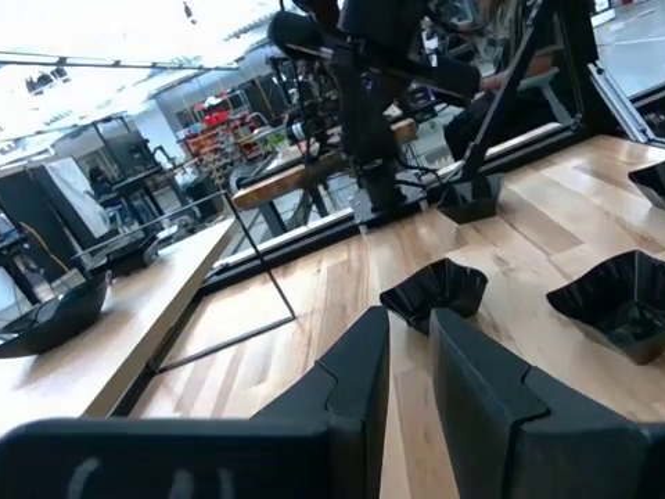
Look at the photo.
[INFO] depth order pixel (243, 295) vs pixel (356, 397) - farther: pixel (243, 295)
[INFO] depth to pixel (244, 76): 433.2 centimeters
[INFO] line length pixel (243, 295) to pixel (17, 126): 459.8 centimeters
